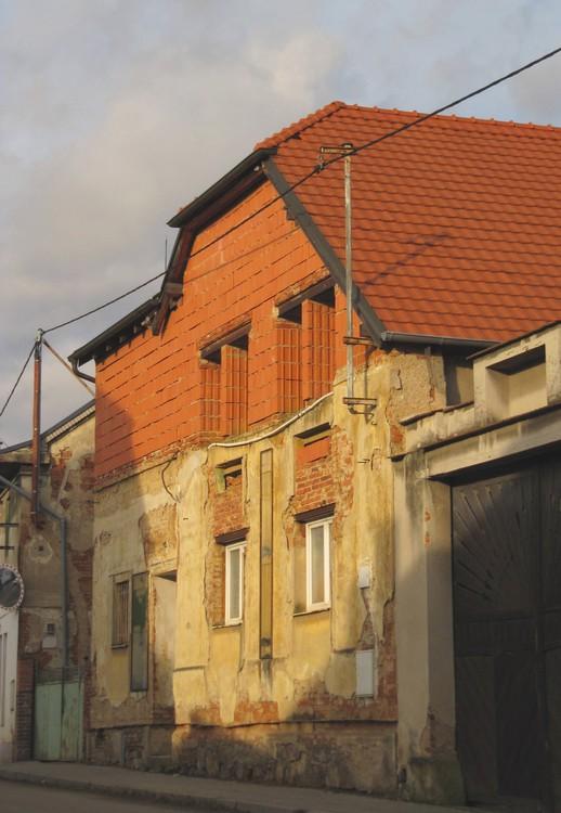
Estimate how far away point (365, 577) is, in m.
17.875
